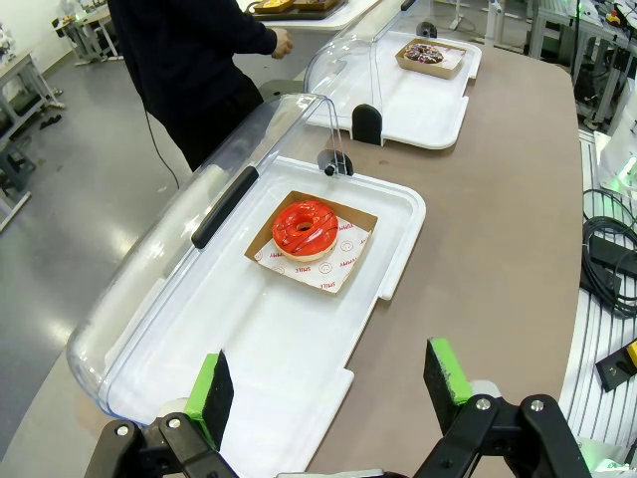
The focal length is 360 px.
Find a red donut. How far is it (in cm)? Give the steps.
Position in the image: (306, 228)
Edge pixels: (273, 231), (337, 231)
Size in pixels = 337 - 273 = 64 px
Actual size ≈ 8.9 cm
Depth = focal length · actual size / size in pixels = 360 · 8.9 / 64 = 50.1 cm
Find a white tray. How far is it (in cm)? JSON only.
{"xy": [289, 336], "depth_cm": 43.9}
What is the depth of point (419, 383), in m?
0.388
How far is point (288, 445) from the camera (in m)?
0.361
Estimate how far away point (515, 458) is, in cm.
8.5
